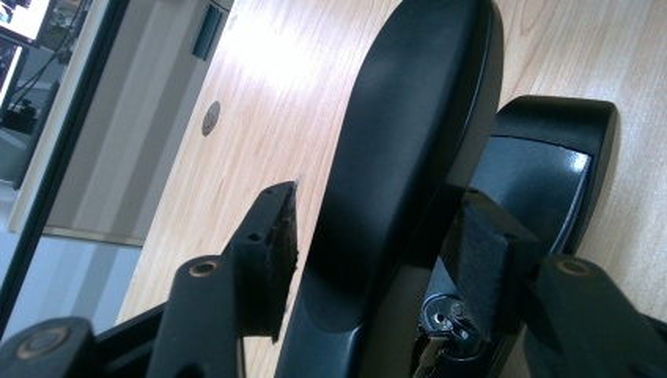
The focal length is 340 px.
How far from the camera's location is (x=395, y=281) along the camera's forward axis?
2.76 inches

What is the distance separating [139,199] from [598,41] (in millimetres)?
1516

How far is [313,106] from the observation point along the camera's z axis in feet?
0.950

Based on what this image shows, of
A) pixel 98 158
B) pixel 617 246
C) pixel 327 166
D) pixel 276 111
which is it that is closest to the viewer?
pixel 617 246

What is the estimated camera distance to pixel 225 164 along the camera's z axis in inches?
15.07

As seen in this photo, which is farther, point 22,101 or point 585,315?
point 22,101

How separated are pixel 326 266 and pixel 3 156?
2.155 metres

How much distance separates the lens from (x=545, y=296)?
0.203 ft

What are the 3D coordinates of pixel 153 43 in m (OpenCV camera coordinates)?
(-0.691, -0.555, 1.295)

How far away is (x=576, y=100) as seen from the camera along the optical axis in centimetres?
14.1

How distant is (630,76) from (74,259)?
1.525m

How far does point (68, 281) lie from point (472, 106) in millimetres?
1532

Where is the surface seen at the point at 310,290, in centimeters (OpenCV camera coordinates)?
(-0.5, 2.4, 7.9)

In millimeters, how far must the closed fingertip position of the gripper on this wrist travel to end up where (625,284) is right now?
99

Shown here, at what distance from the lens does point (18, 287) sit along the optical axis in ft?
2.918

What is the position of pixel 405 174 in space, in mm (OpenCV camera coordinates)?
(14, -3, 67)

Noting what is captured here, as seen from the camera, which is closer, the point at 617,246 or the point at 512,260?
the point at 512,260

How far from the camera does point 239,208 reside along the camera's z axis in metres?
0.335

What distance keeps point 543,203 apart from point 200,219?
351mm

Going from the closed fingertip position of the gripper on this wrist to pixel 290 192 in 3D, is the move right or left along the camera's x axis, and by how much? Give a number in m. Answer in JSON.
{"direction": "left", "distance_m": 0.023}

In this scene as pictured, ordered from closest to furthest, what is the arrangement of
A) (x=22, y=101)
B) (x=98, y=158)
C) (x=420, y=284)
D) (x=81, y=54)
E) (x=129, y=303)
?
(x=420, y=284)
(x=129, y=303)
(x=81, y=54)
(x=98, y=158)
(x=22, y=101)

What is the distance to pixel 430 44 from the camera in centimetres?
6.8

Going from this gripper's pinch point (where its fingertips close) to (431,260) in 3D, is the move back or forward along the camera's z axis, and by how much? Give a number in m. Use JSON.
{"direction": "back", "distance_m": 0.036}

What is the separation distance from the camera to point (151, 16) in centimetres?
127.2

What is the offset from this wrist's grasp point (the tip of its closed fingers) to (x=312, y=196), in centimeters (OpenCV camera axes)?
(-2.6, -0.2, 14.7)

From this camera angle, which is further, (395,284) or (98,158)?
(98,158)

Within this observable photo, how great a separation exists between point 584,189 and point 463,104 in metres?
0.088
